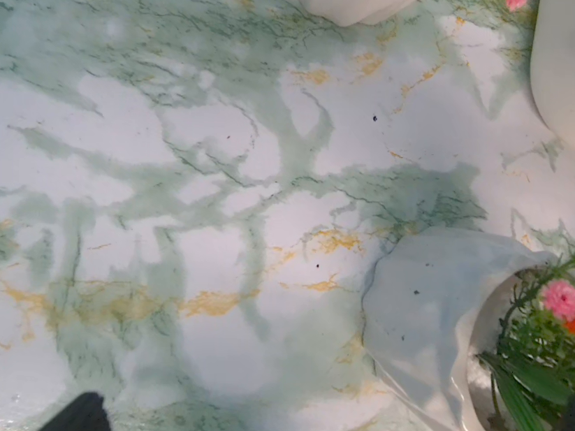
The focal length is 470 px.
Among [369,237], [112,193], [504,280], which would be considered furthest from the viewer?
[369,237]

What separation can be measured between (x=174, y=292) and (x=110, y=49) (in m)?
0.110

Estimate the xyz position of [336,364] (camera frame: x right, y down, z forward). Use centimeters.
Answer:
(2.8, 7.2, 25.7)

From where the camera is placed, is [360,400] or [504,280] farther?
[360,400]

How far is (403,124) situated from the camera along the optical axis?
0.855 ft

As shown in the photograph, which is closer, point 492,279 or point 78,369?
point 492,279

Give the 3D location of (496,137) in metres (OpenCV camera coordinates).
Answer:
(0.131, -0.046, 0.280)

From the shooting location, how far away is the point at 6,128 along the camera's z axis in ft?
0.679

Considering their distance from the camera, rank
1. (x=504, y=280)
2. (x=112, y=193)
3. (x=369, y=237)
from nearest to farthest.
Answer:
(x=504, y=280)
(x=112, y=193)
(x=369, y=237)

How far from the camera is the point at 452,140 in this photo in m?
0.271

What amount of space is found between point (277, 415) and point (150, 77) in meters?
0.168

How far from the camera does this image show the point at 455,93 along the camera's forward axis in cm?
26.9

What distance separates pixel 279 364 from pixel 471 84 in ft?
0.613

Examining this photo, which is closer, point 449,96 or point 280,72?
point 280,72

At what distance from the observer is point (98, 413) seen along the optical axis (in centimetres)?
10.3

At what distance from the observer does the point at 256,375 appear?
0.245 m

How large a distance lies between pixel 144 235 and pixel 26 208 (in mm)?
49

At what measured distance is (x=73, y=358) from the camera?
22.1 centimetres

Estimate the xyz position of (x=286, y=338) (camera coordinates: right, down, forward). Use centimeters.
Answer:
(0.2, 5.7, 24.8)

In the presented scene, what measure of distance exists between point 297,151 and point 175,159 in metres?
0.062

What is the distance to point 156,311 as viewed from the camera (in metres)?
0.229

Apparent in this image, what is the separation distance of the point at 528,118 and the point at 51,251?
276 millimetres

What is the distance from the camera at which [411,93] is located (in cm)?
26.1
